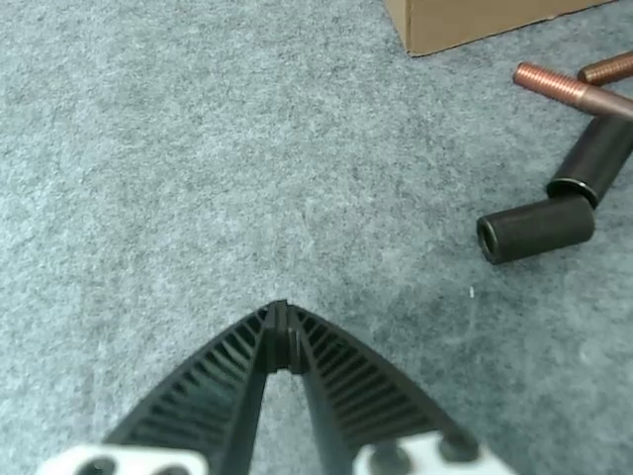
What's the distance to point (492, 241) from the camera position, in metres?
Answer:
Depth: 0.153 metres.
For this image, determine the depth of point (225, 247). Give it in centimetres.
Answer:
Around 18.4 centimetres.
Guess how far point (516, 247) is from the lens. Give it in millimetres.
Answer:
Roughly 151 millimetres.
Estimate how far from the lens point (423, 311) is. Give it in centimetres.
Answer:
Roughly 16.0 centimetres.
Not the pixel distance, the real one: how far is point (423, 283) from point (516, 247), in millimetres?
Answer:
It's about 34 millimetres.
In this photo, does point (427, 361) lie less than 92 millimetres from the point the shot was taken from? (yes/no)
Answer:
no
